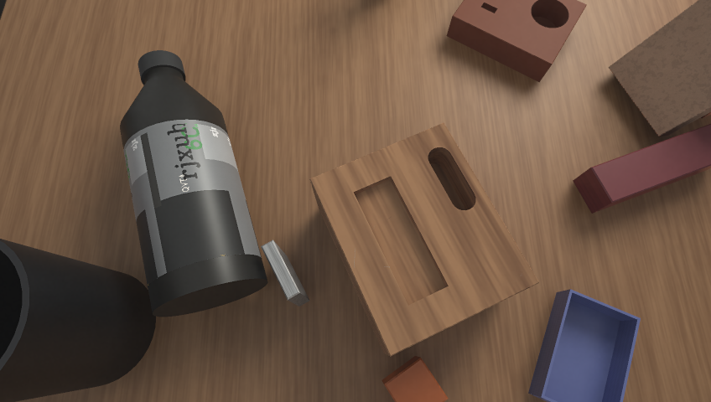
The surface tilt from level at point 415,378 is 0°.
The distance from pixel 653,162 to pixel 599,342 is 5 inches.
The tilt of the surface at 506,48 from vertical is 1°.
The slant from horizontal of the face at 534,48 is 0°.
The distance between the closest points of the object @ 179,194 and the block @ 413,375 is 4 inches.
